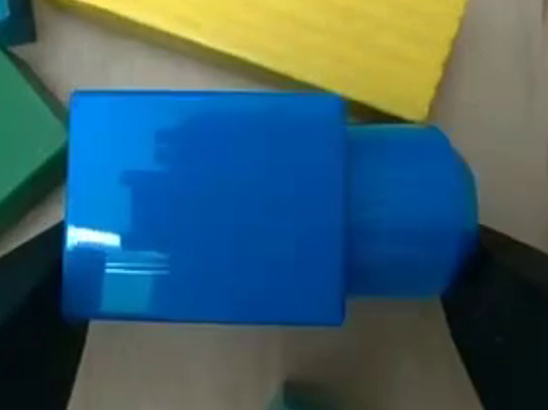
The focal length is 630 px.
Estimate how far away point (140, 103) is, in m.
0.08
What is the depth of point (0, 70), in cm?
10.3
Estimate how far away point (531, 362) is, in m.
0.08
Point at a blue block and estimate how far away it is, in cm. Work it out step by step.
Position in the image: (208, 194)
Endpoints: (67, 205), (346, 209)
Span in the image = √((346 - 67)² + (209 - 205)²) = 279 px
Physical span ≈ 3.6 cm
Depth = focal length · physical span / span in the image = 630 · 3.6 / 279 = 8.1 cm
